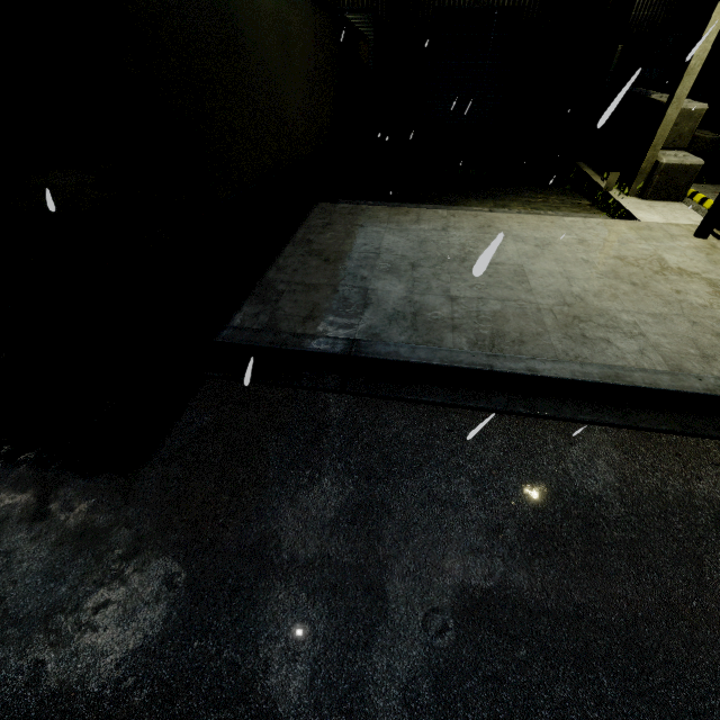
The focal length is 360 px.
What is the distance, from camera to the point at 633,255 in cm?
646

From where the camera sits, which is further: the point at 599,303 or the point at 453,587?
the point at 599,303

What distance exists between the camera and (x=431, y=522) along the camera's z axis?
3150mm

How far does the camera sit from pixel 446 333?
474 cm

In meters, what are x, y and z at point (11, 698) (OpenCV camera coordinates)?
(-2.23, 2.16, 2.30)

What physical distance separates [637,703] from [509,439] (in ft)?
6.69

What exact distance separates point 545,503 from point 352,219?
21.2 feet

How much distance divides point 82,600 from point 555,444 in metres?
4.35

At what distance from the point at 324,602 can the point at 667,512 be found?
3098mm

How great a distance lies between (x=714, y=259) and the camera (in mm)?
6371

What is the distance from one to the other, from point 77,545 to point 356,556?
233 cm

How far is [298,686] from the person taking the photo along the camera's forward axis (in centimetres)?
235

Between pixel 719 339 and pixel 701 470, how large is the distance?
2195mm

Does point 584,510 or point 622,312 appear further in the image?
point 622,312

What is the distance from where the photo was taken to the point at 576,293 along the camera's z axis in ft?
18.1

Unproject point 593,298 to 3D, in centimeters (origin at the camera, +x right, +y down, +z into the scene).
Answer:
(350, -92, 539)

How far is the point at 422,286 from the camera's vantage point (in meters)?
5.65

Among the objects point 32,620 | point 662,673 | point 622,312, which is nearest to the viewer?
point 662,673

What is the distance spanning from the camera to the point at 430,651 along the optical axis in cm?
248

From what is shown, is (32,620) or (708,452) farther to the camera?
(708,452)

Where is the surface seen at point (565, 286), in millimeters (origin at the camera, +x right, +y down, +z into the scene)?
(3228, -1159, 5660)

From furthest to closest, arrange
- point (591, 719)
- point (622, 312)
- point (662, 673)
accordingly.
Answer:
1. point (622, 312)
2. point (662, 673)
3. point (591, 719)

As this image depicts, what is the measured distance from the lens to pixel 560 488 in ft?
11.1
